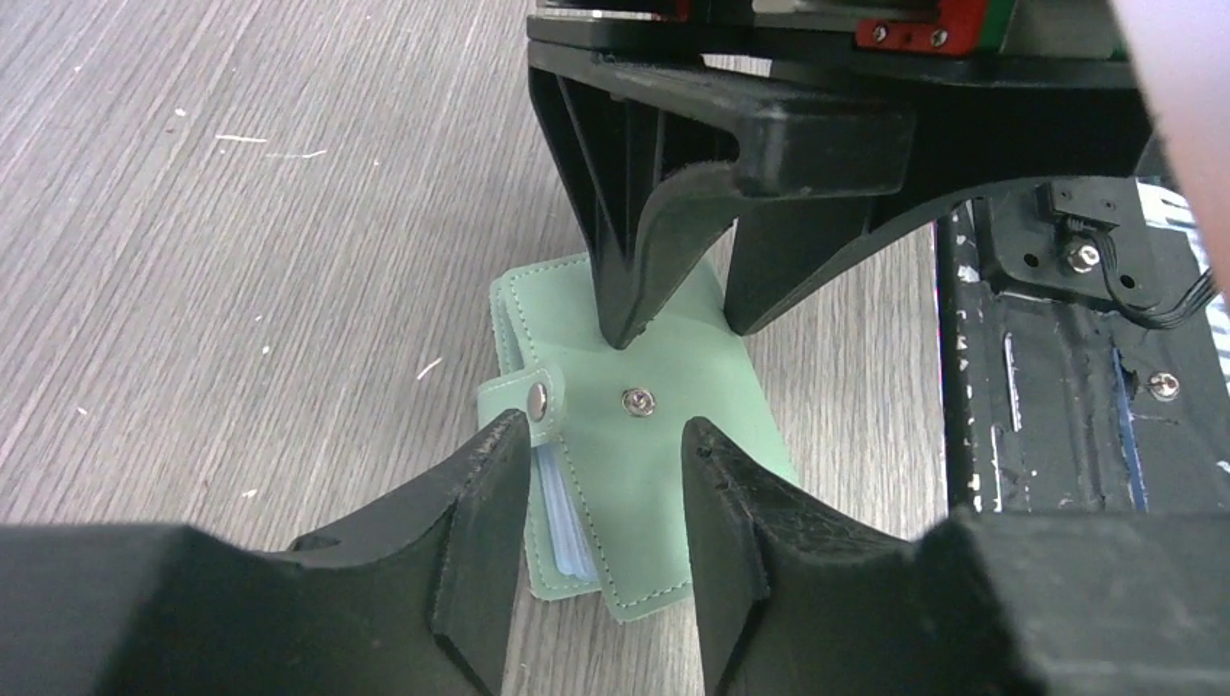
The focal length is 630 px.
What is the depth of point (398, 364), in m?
0.200
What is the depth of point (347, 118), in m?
0.235
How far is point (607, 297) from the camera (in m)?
0.173
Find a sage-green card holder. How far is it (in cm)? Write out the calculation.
Location: (608, 399)
Edges: (578, 256), (683, 597)
Apparent size = √((683 − 578)² + (597 − 256)²) = 357 px
Real size ≈ 10.3 cm
Distance from the camera = focal length × real size / apparent size = 630 × 10.3 / 357 = 18.2 cm
